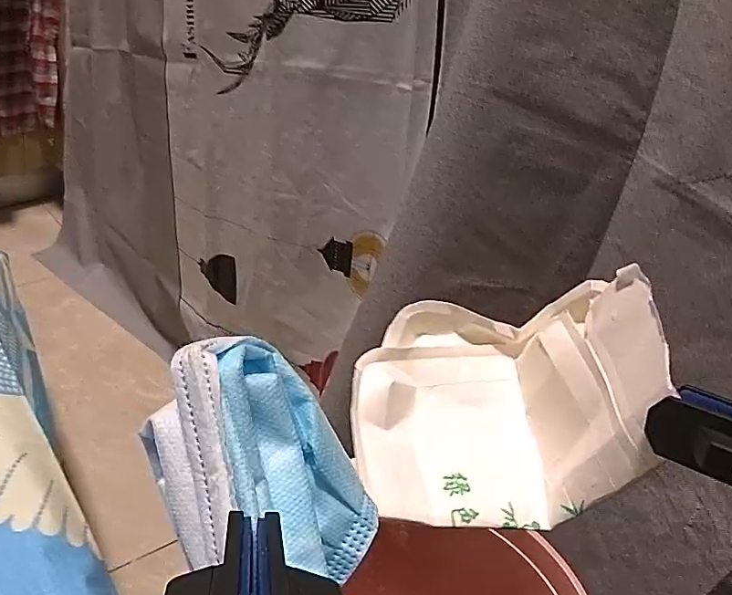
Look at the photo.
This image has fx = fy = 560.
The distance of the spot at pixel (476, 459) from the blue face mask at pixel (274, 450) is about 10 cm.
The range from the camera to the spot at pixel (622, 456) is 17 cm.
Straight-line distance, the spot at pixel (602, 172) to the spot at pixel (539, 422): 17 cm.
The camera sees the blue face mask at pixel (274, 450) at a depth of 14 cm.
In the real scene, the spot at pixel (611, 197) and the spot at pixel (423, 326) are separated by 17 cm, point to point.
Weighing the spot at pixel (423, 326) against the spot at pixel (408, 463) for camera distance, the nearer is the spot at pixel (408, 463).
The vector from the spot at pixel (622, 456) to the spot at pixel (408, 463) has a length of 8 cm.
